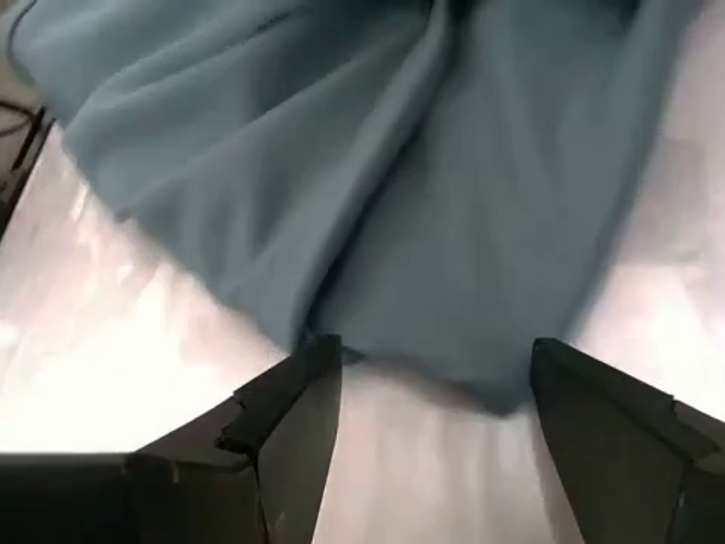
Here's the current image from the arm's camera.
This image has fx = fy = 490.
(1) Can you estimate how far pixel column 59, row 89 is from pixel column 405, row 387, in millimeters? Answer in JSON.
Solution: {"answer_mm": 174}
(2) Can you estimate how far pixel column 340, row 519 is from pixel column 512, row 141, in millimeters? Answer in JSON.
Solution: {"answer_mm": 107}
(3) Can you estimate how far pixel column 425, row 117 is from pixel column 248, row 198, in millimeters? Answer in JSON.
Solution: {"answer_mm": 59}
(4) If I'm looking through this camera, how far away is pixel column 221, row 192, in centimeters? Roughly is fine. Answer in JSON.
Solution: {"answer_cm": 15}
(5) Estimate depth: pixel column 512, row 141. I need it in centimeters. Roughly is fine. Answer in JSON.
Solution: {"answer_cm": 13}
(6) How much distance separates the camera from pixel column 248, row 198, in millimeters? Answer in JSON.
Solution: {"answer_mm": 150}
